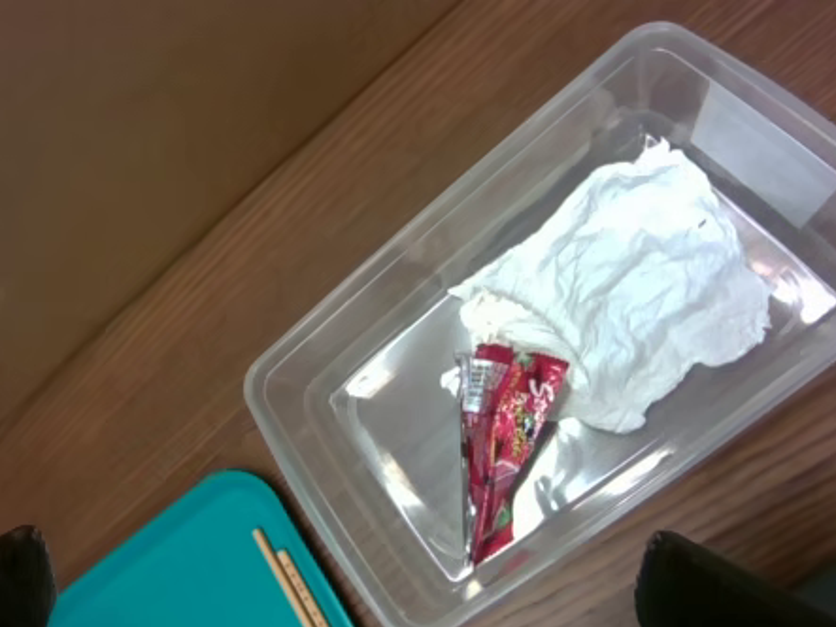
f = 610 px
Which lateral direction increases the gripper's distance from the teal tray at [178, 612]?
Answer: right
Does moving the gripper forward 20 in result in the fingertips stopping short of the teal tray at [178, 612]?
Answer: no
Which direction, right or left, would a robot push the teal tray at [178, 612] to get it to the red wrapper at [512, 380]?
Answer: right
Approaching the teal tray at [178, 612]: gripper up or down in frame?
Answer: down
Will the fingertips go beyond the red wrapper at [512, 380] if the gripper is pushed forward 5 in?
Answer: no
Using the teal tray at [178, 612] as the origin, is the red wrapper at [512, 380] up or down along the image's vertical axis?
Answer: up
